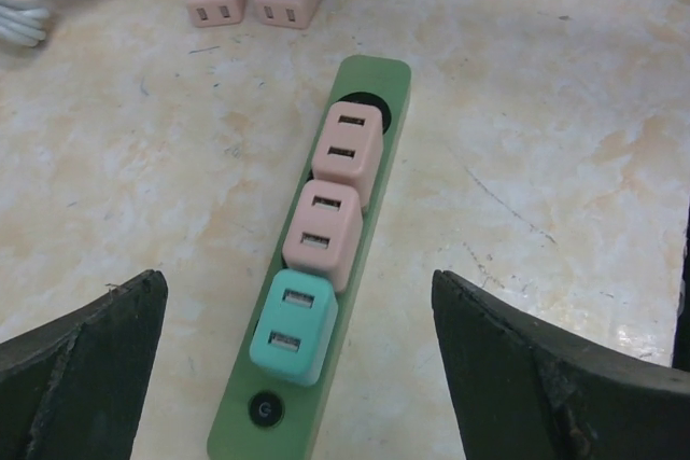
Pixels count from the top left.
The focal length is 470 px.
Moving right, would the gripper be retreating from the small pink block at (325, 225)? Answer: No.
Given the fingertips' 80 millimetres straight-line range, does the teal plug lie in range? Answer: Yes.
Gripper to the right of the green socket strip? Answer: Yes.
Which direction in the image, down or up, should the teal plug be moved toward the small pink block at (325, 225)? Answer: up
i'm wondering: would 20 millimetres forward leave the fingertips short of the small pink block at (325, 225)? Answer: Yes.
